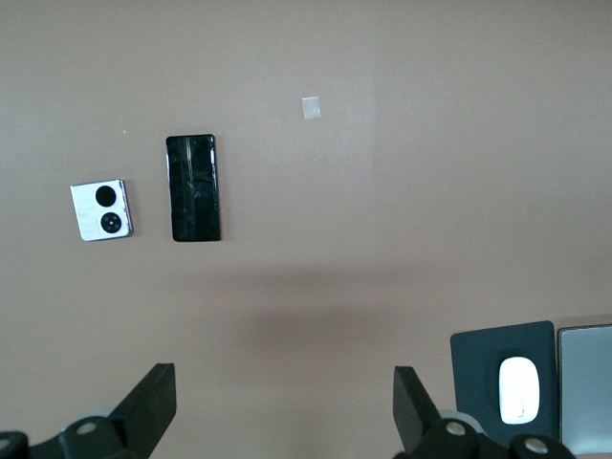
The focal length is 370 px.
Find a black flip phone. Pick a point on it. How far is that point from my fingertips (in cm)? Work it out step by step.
Where the fingertips would meet: pixel (285, 373), depth ≈ 16.4 cm
Black flip phone: pixel (192, 157), depth ≈ 54.4 cm
Forward = object depth - fingertip depth = 54.4 - 16.4 = 38.0 cm
Right of the fingertips ≈ -16.1 cm
Down from the fingertips ≈ -17.5 cm
Total distance = sqrt(forward^2 + right^2 + down^2) = sqrt(38.0^2 + (-16.1)^2 + (-17.5)^2) = 44.8 cm
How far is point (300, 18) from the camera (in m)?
0.52
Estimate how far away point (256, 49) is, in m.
0.53
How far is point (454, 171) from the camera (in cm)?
54.6
